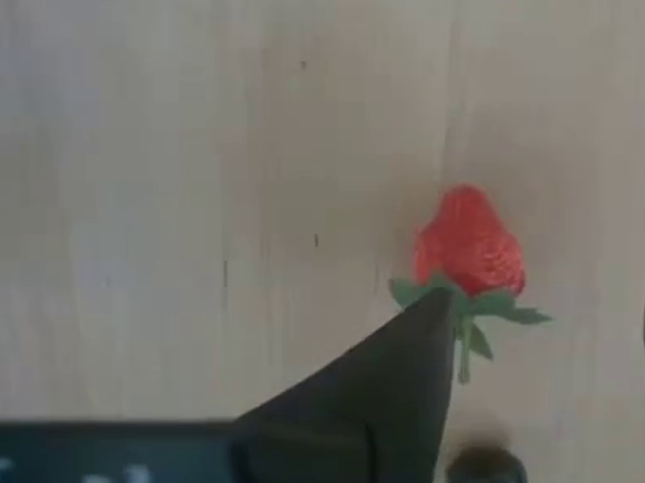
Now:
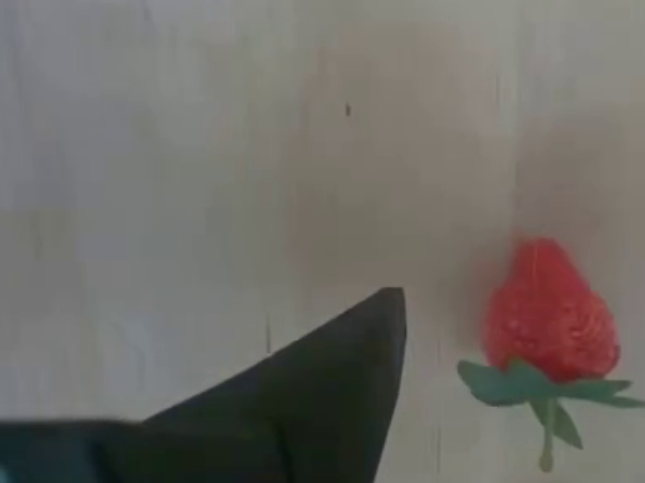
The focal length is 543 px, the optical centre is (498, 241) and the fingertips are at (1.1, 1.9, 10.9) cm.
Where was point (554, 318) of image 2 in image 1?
[471, 245]
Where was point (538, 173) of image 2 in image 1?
[469, 140]
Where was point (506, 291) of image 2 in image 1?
[432, 226]
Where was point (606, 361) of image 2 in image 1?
[513, 281]
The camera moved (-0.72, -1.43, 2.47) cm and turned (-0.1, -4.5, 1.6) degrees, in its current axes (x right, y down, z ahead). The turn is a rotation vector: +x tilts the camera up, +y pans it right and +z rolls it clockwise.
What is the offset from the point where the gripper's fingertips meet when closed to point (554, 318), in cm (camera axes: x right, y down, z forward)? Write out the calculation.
In image 1: (471, 245)
Lens distortion: small
Corrected for the turn = (471, 245) rotated by (0.1, 4.5, -1.6) degrees = (514, 244)
Disparity in y = 244 - 318 = -74 px
Pixels from centre = 244 - 241 = 3 px
Depth = (focal length * move down - pixels from centre * move ahead) / disparity = (543 * (-1.43) - 3 * 2.47) / (-74) = (-776.49 - 7.41) / (-74) = -783.9 / (-74) = 10.6 cm
Right of the camera = (x - centre x) * depth / focal length = (554 - 498) * 10.6 / 543 = 1.1 cm
Down from the camera = (y - centre y) * depth / focal length = (318 - 241) * 10.6 / 543 = 1.5 cm
From the fingertips = (right, down, depth) - fingertips = (1.1, 1.5, 10.6) - (1.1, 1.9, 10.9) = (0.0, -0.4, -0.3) cm
Between the fingers? yes
